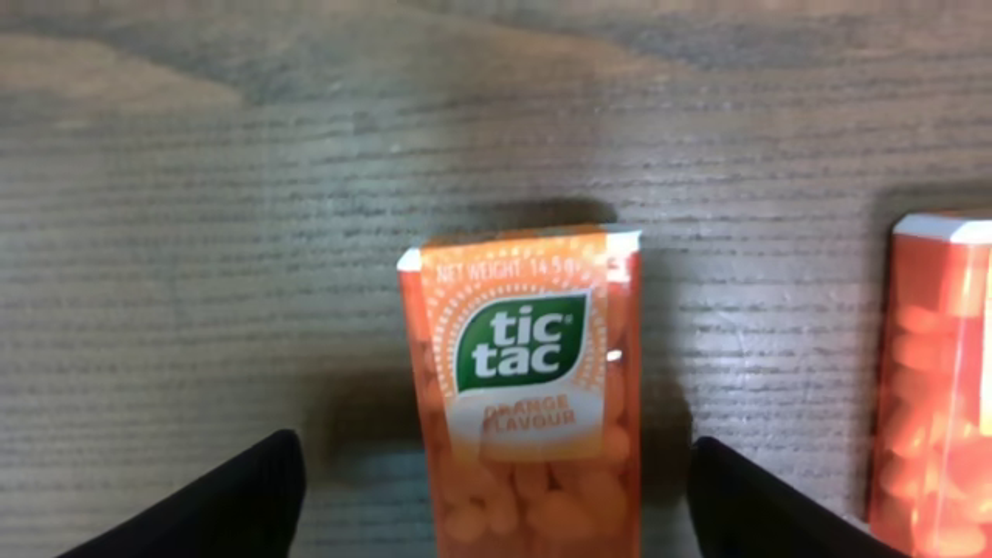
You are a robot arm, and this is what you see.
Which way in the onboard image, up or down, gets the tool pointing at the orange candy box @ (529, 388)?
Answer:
up
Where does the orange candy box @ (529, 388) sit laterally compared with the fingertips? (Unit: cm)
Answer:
0.7 right
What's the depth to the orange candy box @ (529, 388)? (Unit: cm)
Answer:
7.9
